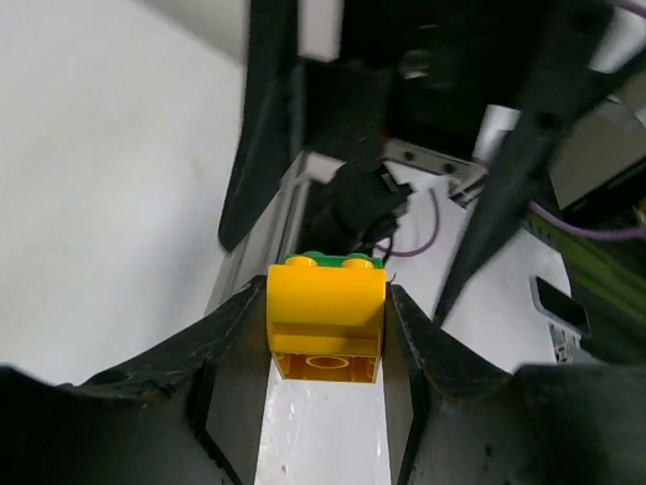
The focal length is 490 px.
estimated 3D distance, the surface at column 334, row 464 to the surface at column 63, row 134 - 424 mm.
the surface at column 163, row 273 z-depth - 480 mm.
depth at the surface at column 63, row 134 - 501 mm.
nearer item, the surface at column 25, row 331 vs the surface at column 570, row 187 - The surface at column 25, row 331.
d(the surface at column 367, row 463, the surface at column 163, row 273) - 279 mm.
